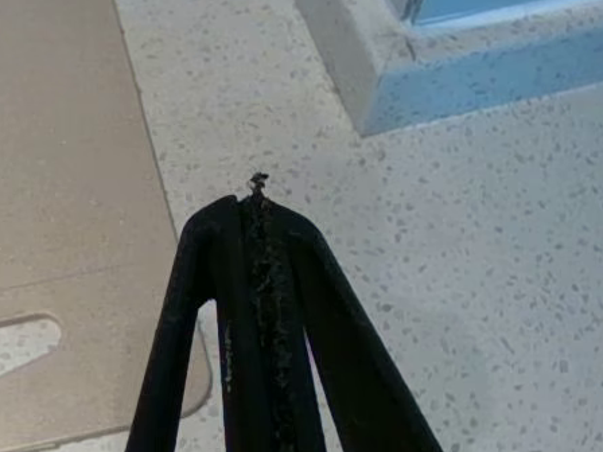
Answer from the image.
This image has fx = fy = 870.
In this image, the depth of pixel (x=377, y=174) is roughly 35.9 cm.
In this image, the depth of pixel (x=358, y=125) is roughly 36.2 cm.
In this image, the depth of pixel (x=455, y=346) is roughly 32.7 cm.
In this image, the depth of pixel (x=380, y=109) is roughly 35.4 cm.
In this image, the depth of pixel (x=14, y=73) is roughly 33.6 cm.
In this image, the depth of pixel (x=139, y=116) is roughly 33.2 cm.
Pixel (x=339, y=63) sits 35.9 cm from the camera.
